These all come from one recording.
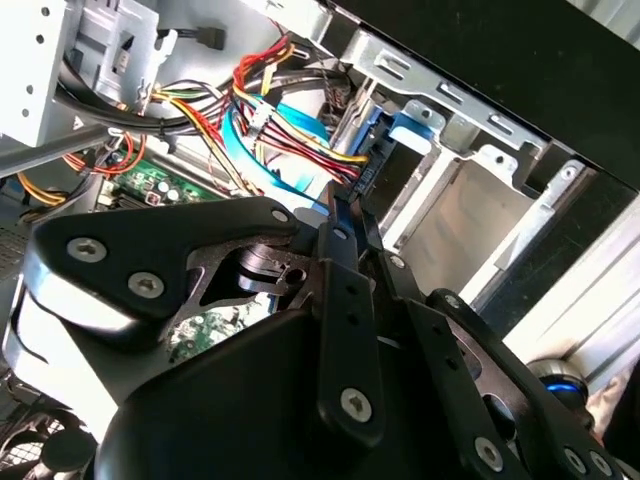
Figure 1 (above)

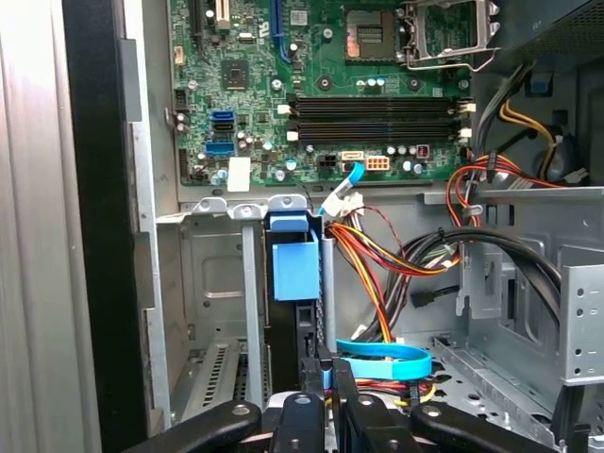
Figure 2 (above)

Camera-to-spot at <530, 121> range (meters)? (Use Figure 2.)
0.269 m
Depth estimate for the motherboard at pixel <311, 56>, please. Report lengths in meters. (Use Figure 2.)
0.298 m
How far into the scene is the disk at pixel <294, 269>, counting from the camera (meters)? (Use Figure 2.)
0.169 m
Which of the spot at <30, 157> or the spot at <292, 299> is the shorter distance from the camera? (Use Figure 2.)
the spot at <292, 299>
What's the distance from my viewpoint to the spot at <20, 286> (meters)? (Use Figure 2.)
0.308 m
